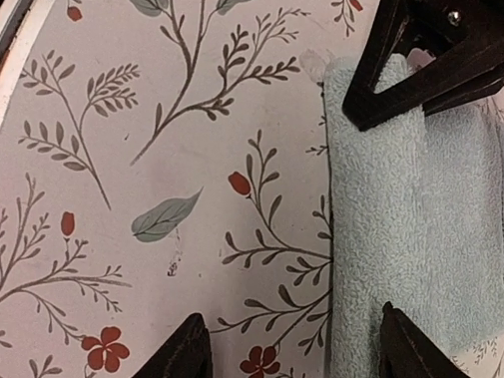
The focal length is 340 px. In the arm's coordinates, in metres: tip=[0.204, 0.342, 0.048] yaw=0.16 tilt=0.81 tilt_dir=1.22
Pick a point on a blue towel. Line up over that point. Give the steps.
Blue towel: pixel (441, 208)
Going straight down, the gripper lands at: (250, 305)
Offset right in the picture ~ 0.110 m
Offset up in the picture ~ 0.039 m
Picture right, in the arm's axes = (cos(yaw), sin(yaw)) = (cos(0.16), sin(0.16)) = (0.987, 0.159)
Picture up, in the arm's axes = (-sin(yaw), cos(yaw)) = (-0.159, 0.987)
Move = offset right * picture right + offset up * picture up = 0.110 * (0.987, 0.159) + 0.039 * (-0.159, 0.987) = (0.102, 0.056) m
New position = tip + move = (0.204, 0.342) + (0.102, 0.056) = (0.306, 0.398) m
Length of the move = sqrt(0.102**2 + 0.056**2) = 0.116 m
Lined up already (within 0.02 m)? 0.116 >= 0.02, so no
